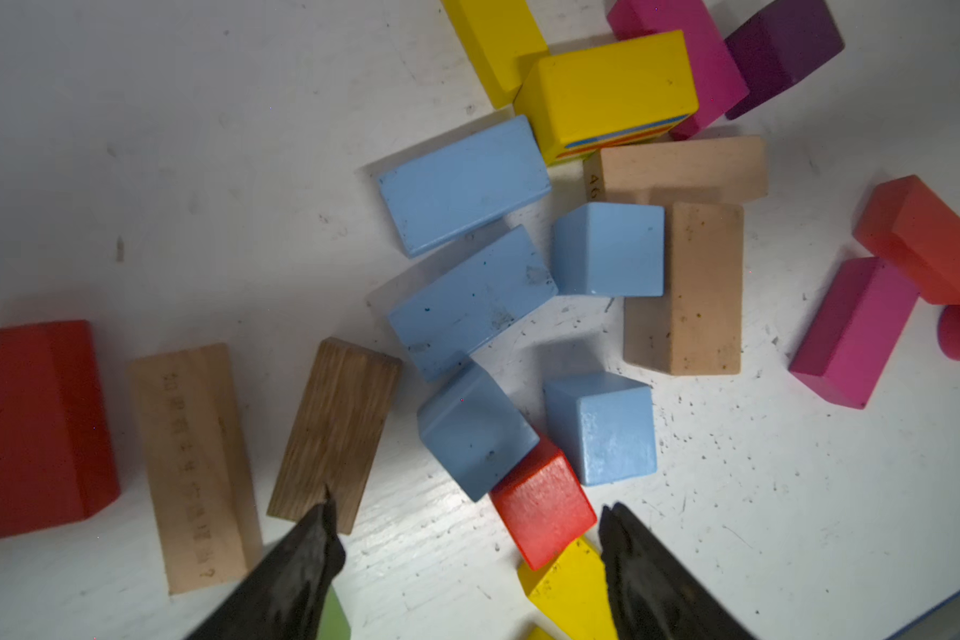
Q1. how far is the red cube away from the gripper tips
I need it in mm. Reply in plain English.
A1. It measures 41 millimetres.

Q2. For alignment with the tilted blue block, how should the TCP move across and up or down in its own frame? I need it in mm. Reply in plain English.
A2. Go 3 millimetres to the right and 2 millimetres up.

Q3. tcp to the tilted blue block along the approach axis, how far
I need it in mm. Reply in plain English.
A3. 28 millimetres in the pointing direction.

